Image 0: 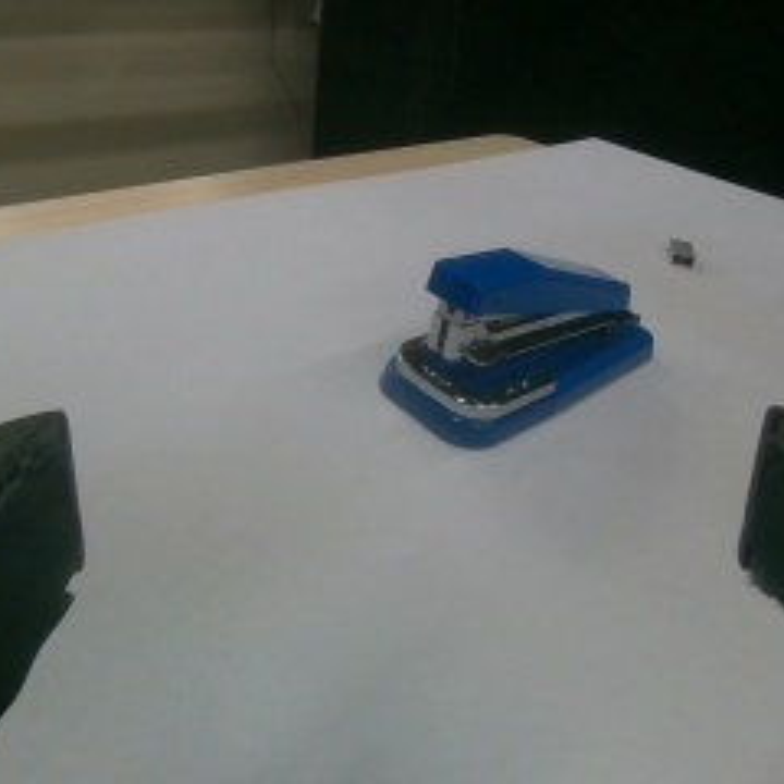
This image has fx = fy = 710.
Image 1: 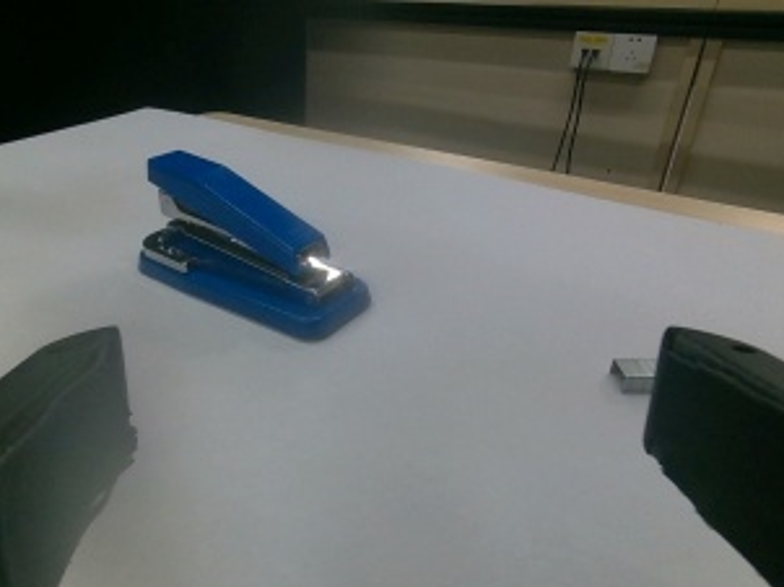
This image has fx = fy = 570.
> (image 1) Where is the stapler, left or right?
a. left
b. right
a.
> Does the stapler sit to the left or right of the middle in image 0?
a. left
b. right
b.
